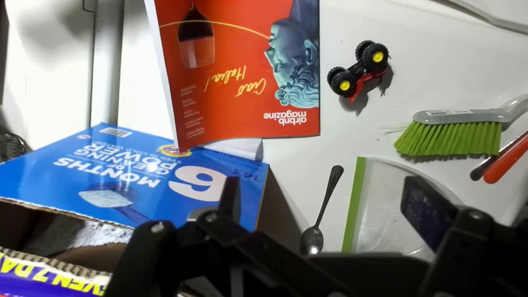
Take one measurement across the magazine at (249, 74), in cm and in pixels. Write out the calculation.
Real span ≈ 21.9 cm
Endpoints: (161, 75), (319, 74)
Apparent span = √((319 − 161)² + (75 − 74)²) = 158 px
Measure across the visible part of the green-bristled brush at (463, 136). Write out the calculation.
Real span ≈ 6.5 cm
Endpoints: (459, 110), (466, 154)
Apparent span = √((466 − 459)² + (154 − 110)²) = 45 px
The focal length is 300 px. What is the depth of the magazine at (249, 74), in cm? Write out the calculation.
Depth = focal length × real span / apparent span = 300 × 21.9 / 158 = 41.6 cm
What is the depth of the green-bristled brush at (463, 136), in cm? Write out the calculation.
Depth = focal length × real span / apparent span = 300 × 6.5 / 45 = 43.3 cm
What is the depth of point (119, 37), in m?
0.462
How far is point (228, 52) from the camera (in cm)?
43.6
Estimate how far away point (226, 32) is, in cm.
42.6
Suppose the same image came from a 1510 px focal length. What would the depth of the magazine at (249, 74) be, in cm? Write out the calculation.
Depth = focal length × real span / apparent span = 1510 × 21.9 / 158 = 209.3 cm
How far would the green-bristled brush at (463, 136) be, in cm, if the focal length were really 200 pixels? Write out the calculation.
Depth = focal length × real span / apparent span = 200 × 6.5 / 45 = 28.9 cm
